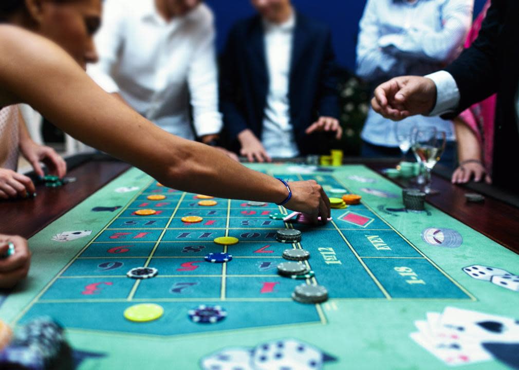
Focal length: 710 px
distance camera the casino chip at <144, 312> about 742 mm
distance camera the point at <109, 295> about 787 mm
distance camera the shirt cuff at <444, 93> about 1252 mm
